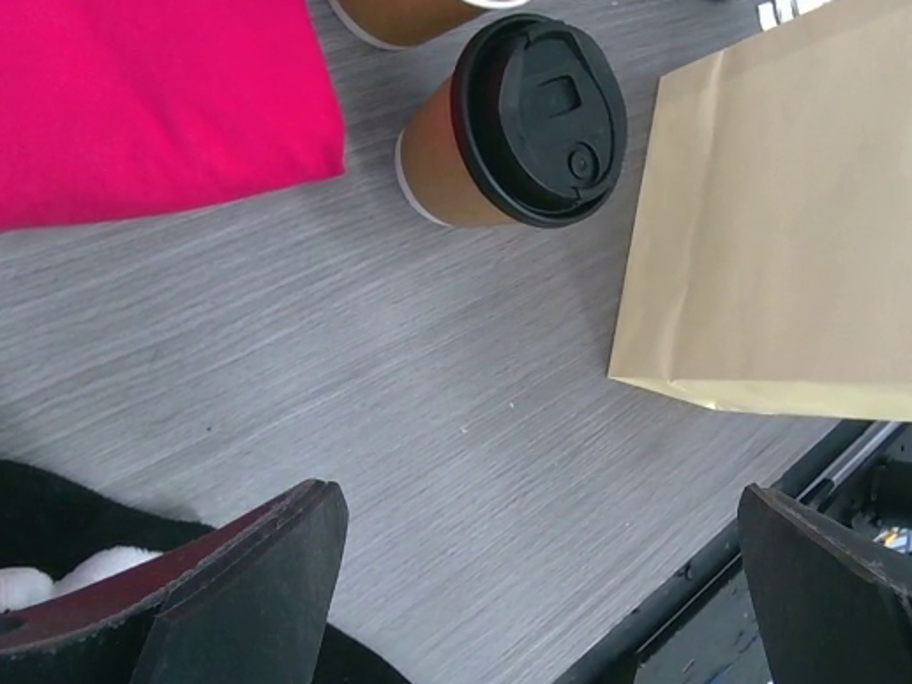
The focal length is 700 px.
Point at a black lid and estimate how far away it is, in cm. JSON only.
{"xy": [540, 120], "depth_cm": 28.4}
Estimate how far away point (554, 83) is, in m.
0.290
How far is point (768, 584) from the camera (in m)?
0.129
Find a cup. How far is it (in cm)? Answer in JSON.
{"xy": [383, 14], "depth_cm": 31.0}
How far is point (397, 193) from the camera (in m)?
0.357
